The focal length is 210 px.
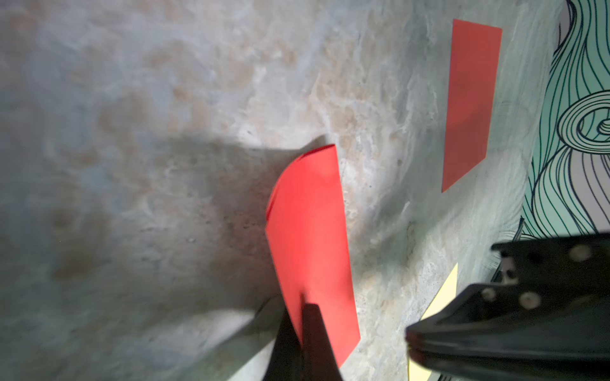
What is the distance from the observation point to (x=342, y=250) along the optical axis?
0.113m

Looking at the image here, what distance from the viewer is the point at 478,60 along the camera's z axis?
17.8 cm

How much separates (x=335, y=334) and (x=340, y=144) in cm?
9.8

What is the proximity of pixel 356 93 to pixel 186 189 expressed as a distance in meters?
0.082

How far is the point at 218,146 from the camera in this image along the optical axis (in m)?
0.066

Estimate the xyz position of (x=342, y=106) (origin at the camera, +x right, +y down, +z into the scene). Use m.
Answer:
(0.019, -0.037, 0.095)

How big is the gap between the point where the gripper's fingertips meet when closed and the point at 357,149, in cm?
7.7

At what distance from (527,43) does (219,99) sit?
15.36 inches

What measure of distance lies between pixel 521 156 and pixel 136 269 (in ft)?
1.800

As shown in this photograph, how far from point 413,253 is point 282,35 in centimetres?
16.6

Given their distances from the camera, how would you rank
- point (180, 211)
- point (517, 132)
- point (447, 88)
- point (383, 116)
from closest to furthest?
point (180, 211) < point (383, 116) < point (447, 88) < point (517, 132)

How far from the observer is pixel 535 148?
1.652 ft

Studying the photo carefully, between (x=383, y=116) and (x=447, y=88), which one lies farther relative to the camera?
(x=447, y=88)

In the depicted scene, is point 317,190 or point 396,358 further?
point 396,358

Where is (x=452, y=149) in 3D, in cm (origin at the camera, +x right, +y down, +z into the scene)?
(12.8, -3.6, 18.1)

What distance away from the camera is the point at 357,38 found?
94 mm

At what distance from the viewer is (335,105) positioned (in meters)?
0.093

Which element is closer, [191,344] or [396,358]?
[191,344]

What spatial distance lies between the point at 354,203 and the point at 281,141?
5.4 centimetres

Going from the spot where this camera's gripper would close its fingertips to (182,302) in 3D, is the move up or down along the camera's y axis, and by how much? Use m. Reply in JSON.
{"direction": "up", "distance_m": 0.018}

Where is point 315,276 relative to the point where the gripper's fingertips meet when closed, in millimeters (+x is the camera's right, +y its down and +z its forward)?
(7, -13, 8)

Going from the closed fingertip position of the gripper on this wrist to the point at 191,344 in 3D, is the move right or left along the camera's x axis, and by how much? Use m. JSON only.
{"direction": "left", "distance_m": 0.037}

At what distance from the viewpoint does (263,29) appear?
6.9 cm

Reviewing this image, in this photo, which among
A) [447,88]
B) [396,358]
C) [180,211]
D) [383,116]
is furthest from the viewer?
[396,358]

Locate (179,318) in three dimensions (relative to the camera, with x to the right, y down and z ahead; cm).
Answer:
(-3.8, 3.7, 6.7)

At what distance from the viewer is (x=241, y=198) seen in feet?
0.239

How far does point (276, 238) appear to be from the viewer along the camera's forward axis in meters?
0.084
